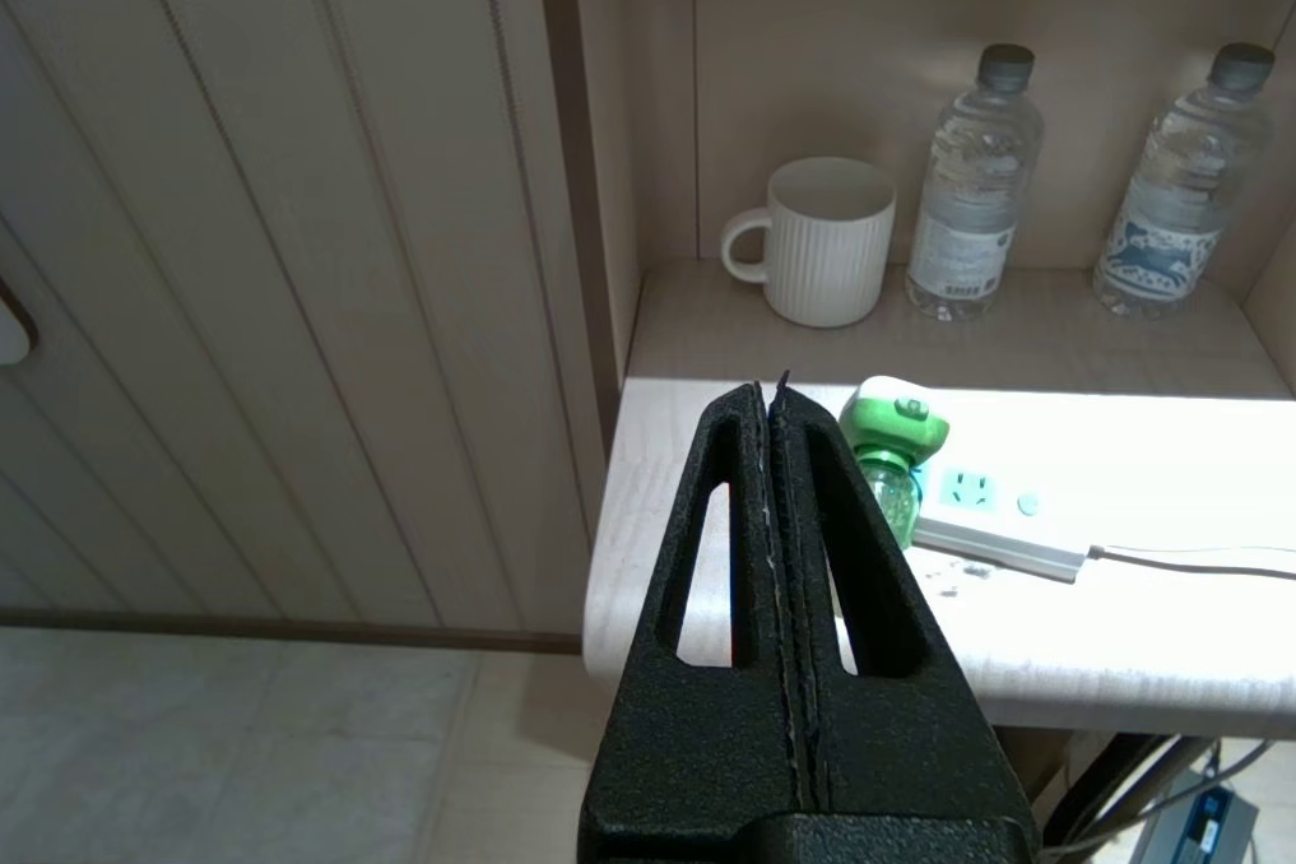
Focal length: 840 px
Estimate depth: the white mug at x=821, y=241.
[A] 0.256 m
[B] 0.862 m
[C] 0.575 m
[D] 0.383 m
C
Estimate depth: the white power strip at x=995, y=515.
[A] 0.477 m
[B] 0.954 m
A
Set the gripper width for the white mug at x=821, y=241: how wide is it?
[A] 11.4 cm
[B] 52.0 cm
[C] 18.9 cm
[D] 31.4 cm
A
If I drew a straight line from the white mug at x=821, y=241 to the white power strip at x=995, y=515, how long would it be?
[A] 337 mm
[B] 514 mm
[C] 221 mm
C
